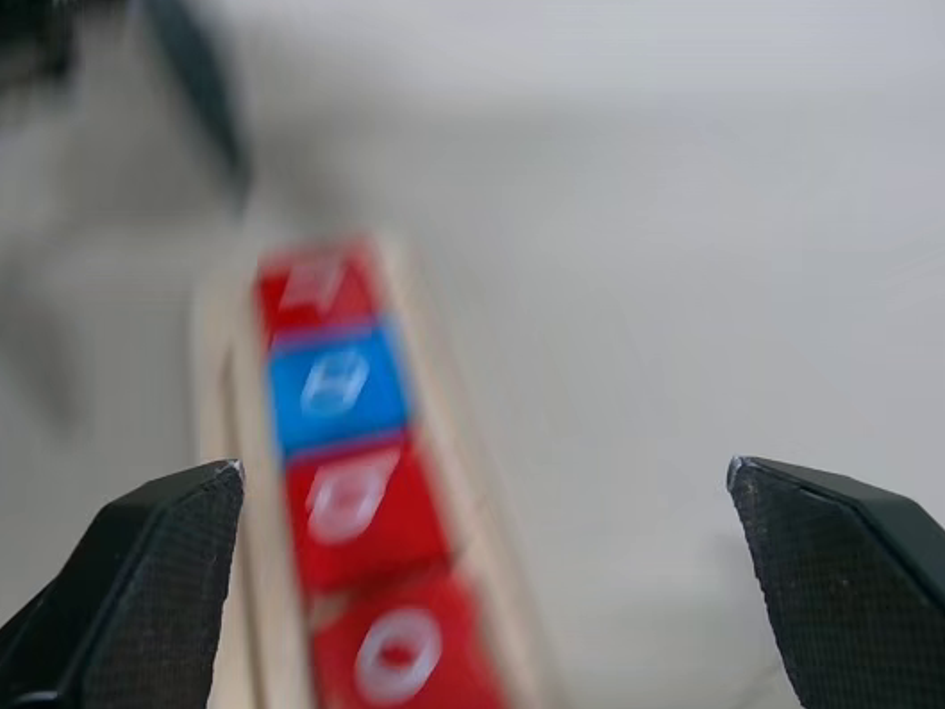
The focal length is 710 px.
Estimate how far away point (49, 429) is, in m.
0.176
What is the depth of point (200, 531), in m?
0.085
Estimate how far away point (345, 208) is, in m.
0.214
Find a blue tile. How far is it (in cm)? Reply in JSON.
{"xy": [334, 386], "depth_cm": 16.4}
